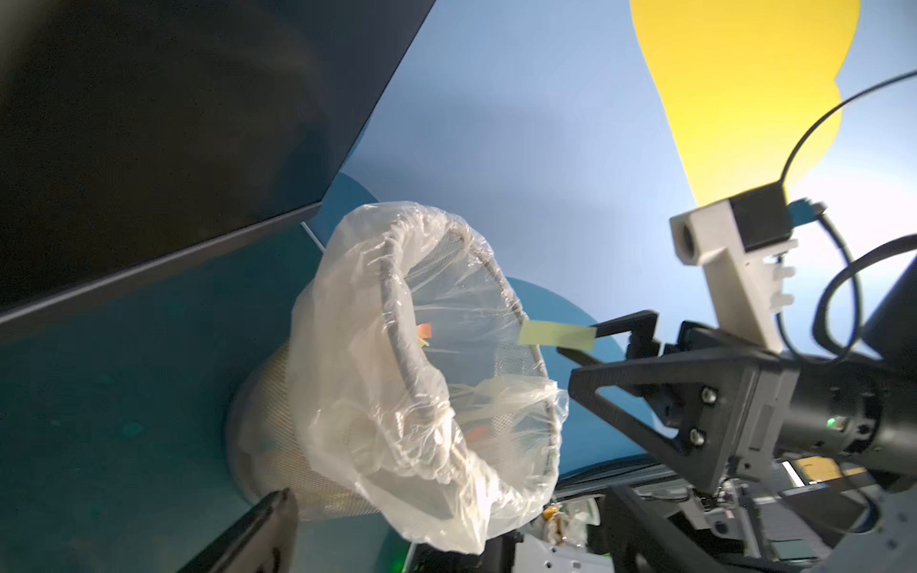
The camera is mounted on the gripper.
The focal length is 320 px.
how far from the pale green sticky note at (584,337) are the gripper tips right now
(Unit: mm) 197mm
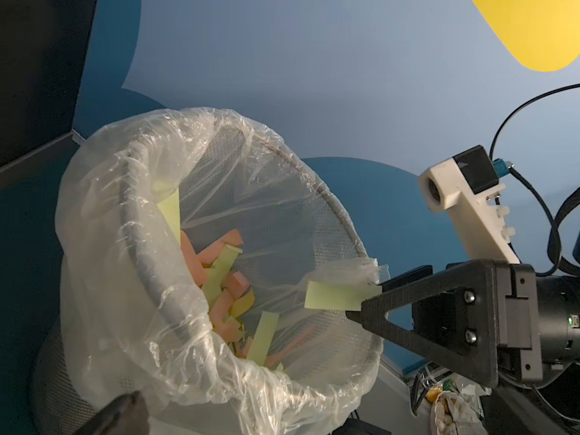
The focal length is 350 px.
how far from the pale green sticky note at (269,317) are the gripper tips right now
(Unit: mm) 306mm
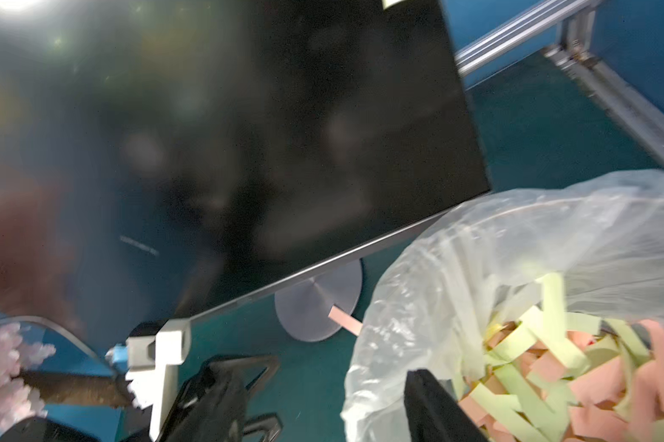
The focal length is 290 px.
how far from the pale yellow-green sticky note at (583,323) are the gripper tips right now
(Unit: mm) 300mm
